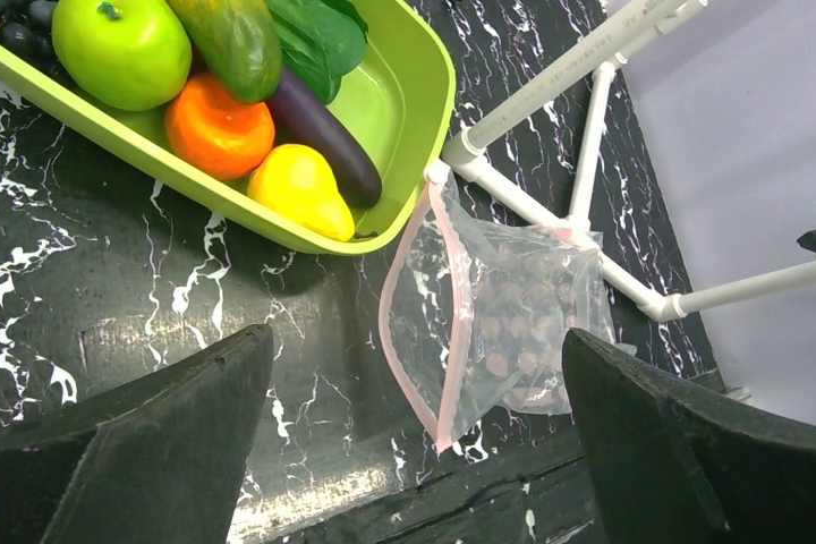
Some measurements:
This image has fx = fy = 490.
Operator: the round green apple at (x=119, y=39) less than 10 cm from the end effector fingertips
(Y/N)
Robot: N
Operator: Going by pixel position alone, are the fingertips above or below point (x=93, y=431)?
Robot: above
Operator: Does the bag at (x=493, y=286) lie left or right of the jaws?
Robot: right
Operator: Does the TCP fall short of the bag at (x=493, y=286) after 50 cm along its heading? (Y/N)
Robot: N
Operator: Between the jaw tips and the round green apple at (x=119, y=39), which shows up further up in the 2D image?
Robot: the round green apple at (x=119, y=39)
